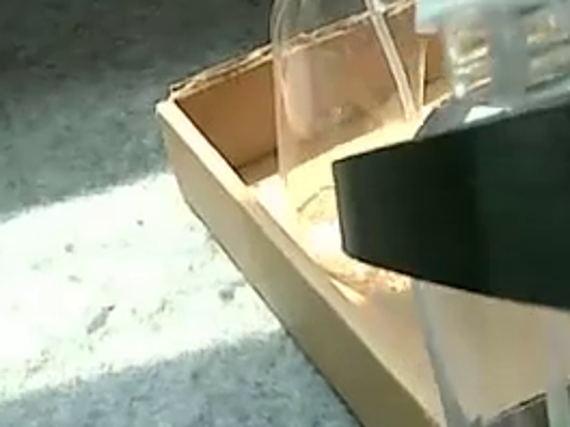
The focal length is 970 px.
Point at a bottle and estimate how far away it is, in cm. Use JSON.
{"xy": [346, 46], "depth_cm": 25.2}
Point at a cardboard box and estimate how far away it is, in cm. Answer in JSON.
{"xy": [361, 337], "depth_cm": 24.0}
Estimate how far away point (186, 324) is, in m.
0.306
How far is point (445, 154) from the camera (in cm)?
11.2
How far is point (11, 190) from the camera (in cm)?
35.7
